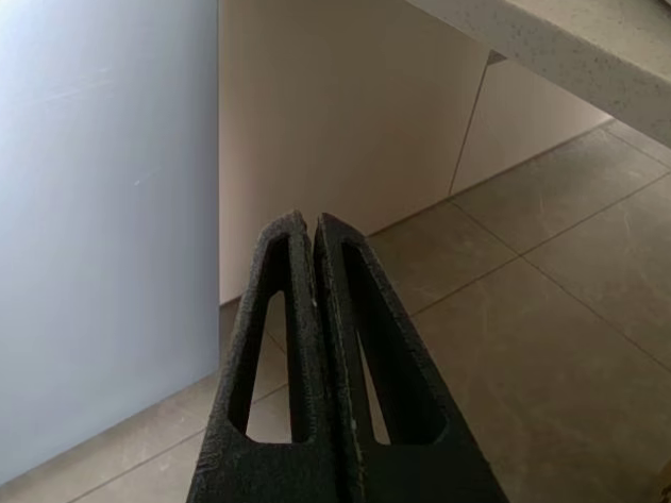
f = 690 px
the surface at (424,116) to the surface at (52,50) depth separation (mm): 692
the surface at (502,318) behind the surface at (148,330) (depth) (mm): 452
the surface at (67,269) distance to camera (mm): 872
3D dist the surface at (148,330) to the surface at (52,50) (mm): 497
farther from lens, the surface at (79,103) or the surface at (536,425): surface at (536,425)
